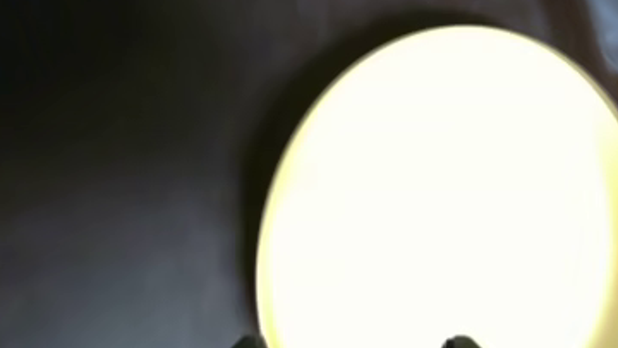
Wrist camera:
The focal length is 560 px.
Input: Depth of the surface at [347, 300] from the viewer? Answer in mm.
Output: Its depth is about 213 millimeters.
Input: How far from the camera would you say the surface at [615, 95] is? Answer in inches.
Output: Around 10.5 inches.
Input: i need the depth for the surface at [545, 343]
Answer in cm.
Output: Its depth is about 24.1 centimeters.
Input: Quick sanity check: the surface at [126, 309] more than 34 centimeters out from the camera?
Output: No.
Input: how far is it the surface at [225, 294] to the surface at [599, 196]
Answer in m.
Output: Looks like 0.174 meters.
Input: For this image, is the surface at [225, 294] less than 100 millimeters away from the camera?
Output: No.
